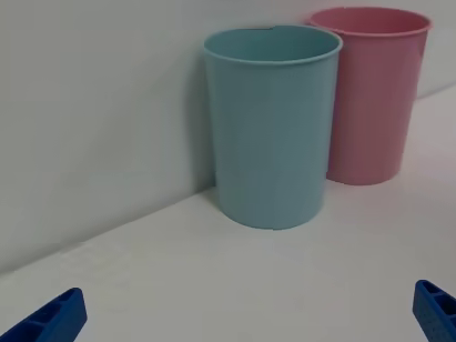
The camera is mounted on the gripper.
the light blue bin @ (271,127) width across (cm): 14.5
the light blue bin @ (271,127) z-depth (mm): 488
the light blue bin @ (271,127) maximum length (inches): 10.5
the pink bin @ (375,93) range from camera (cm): 56.8
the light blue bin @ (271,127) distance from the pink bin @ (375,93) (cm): 16.9
